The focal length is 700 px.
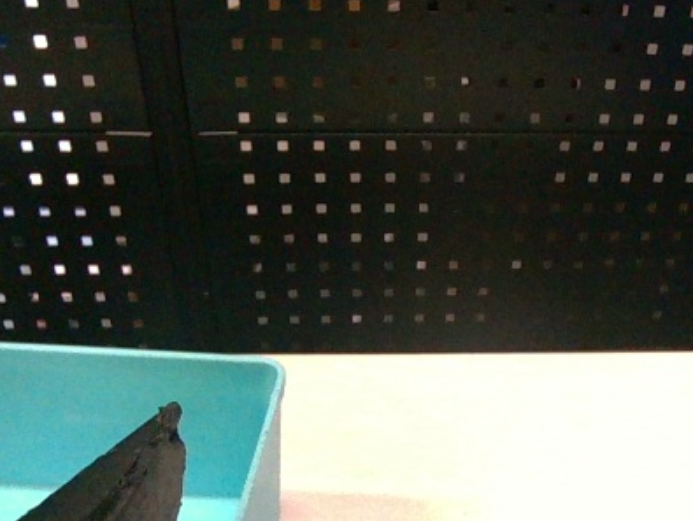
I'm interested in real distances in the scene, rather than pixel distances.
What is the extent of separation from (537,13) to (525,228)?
23.4 cm

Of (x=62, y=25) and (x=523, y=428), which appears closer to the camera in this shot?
(x=523, y=428)

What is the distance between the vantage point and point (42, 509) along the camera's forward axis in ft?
0.265

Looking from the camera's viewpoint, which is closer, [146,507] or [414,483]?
[146,507]

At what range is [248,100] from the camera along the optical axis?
28.29 inches

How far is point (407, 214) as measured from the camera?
0.778m

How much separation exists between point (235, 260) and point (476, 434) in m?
0.420

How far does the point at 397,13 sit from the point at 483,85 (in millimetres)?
112

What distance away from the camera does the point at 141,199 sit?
776 mm

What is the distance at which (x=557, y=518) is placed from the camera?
15.80 inches

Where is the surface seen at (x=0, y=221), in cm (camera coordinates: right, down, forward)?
(-37.2, -4.1, 79.6)

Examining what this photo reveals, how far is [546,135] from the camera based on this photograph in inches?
28.82

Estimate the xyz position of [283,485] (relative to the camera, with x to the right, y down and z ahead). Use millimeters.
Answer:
(-38, 139, 433)

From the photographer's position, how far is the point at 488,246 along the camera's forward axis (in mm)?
796

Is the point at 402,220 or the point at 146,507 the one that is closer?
the point at 146,507

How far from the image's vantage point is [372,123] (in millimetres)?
727

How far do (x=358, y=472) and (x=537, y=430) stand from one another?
4.99 inches

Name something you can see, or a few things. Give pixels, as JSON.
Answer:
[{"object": "box", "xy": [13, 407]}]
